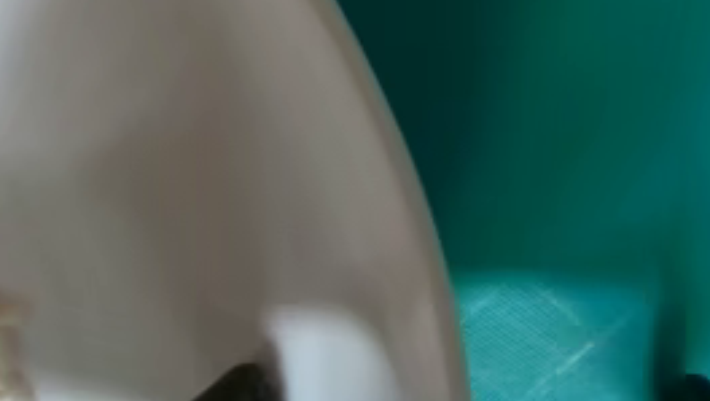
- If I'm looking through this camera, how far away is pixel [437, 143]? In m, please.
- Pixel [437, 143] sits about 0.088 m away.
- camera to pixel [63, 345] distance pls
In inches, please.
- Around 3.9 in.
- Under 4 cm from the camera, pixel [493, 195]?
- No.
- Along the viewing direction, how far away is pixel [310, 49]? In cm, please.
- 7.7 cm or so.
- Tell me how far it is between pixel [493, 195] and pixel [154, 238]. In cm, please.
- I get 3.4 cm.
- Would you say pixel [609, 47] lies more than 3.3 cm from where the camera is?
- Yes.
